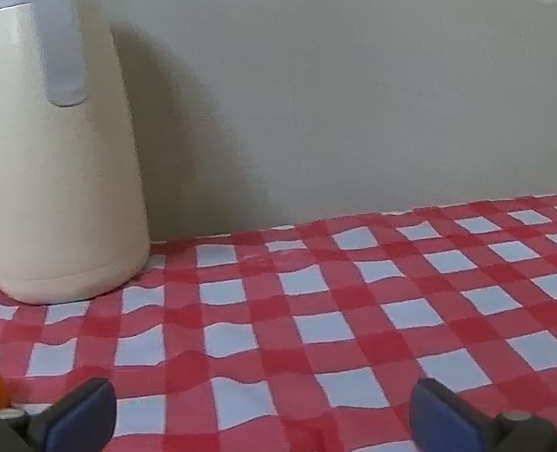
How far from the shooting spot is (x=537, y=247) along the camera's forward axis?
1.325 ft

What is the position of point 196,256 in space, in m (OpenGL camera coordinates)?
(-0.064, -0.024, -0.435)

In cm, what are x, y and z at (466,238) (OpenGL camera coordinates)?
(15.0, -0.9, -43.2)

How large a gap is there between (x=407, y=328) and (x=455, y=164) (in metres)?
0.262

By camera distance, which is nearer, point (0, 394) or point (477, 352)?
point (0, 394)

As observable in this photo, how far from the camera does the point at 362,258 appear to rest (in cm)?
40.9

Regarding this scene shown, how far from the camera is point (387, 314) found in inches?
13.06

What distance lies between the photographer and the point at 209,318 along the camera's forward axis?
1.122ft

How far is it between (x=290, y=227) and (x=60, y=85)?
24.3cm

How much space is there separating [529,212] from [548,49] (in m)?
0.176

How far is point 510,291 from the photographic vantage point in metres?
0.344

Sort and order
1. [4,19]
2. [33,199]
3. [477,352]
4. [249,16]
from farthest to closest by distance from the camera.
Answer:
[249,16]
[33,199]
[4,19]
[477,352]

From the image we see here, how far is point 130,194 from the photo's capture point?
1.281ft

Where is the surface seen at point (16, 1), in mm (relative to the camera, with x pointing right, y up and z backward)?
(-165, 144, -309)

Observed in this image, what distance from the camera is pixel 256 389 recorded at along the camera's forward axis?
26.9 centimetres

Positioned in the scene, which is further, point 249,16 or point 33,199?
point 249,16

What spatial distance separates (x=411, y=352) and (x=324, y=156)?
253 mm

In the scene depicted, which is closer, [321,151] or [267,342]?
[267,342]

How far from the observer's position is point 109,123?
361 millimetres

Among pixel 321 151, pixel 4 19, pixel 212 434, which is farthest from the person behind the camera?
pixel 321 151

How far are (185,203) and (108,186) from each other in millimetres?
135

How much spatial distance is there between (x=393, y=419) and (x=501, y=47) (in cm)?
40.3

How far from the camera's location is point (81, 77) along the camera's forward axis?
291 mm
